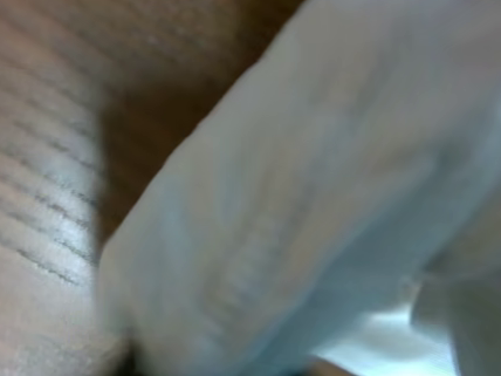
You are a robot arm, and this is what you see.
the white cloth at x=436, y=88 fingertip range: 7.3 cm
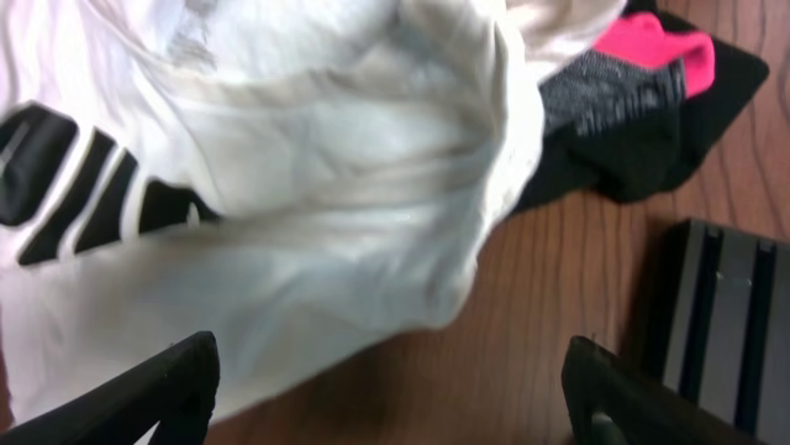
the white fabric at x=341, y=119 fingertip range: 9.1 cm
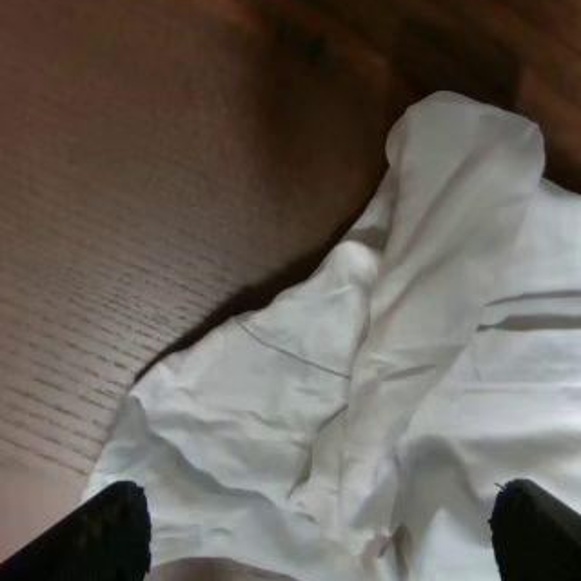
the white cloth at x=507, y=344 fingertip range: 13.7 cm
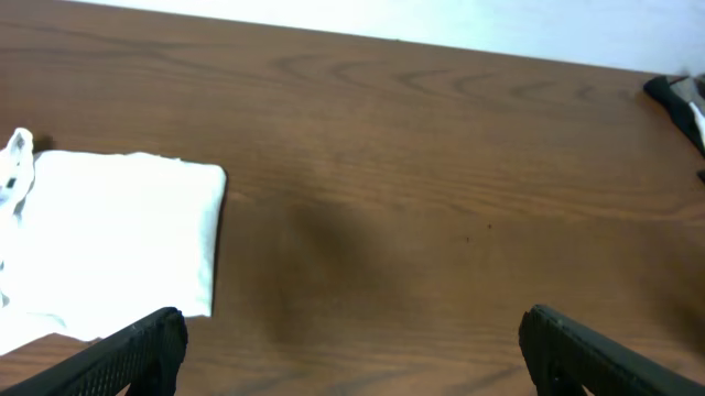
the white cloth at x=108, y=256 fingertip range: 32.3 cm
